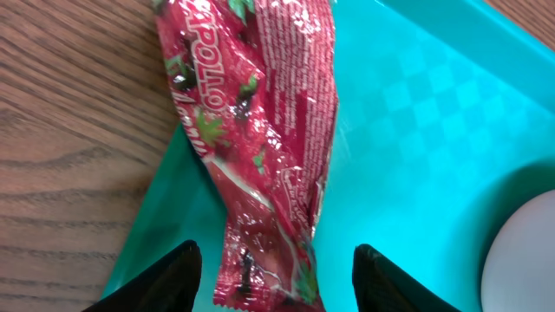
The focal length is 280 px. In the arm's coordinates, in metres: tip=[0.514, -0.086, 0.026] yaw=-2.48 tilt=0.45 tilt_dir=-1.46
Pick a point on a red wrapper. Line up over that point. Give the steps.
Red wrapper: at (259, 130)
Spot straight below the gripper: (273, 252)
Error right in the picture ≈ -0.004 m
Error up in the picture ≈ 0.042 m
Picture right, in the arm's axes = (cos(yaw), sin(yaw)) = (cos(-2.48), sin(-2.48)) = (-0.789, -0.614)
Picture up, in the arm's axes = (-sin(yaw), cos(yaw)) = (0.614, -0.789)
Move = error right × picture right + error up × picture up = -0.004 × (-0.789, -0.614) + 0.042 × (0.614, -0.789) = (0.029, -0.031) m
New position = tip + move = (0.514, -0.086) + (0.029, -0.031) = (0.543, -0.117) m
Distance to move = √(0.029² + (-0.031)²) = 0.042 m
Lined up already (within 0.02 m)? 0.042 ≥ 0.02, so no
